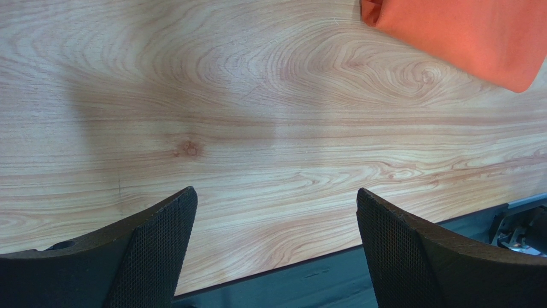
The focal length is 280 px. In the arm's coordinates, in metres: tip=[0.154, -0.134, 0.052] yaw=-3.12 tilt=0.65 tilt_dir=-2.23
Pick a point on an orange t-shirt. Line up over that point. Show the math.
Orange t-shirt: pixel (462, 35)
Where the gripper would land: (247, 160)
Gap right in the image ≈ 0.159 m
Gap up in the image ≈ 0.081 m
Image right, in the arm's axes = (cos(yaw), sin(yaw)) = (cos(-3.12), sin(-3.12)) = (-1.000, -0.022)
Image up, in the arm's axes = (-sin(yaw), cos(yaw)) = (0.022, -1.000)
Move = gap right × image right + gap up × image up = 0.159 × (-1.000, -0.022) + 0.081 × (0.022, -1.000) = (-0.157, -0.084) m
Goal = tip + move = (0.154, -0.134) + (-0.157, -0.084) = (-0.003, -0.218) m
Length of the move = √((-0.157)² + (-0.084)²) = 0.178 m
Lined up before moving (within 0.02 m)? 0.178 ≥ 0.02, so no
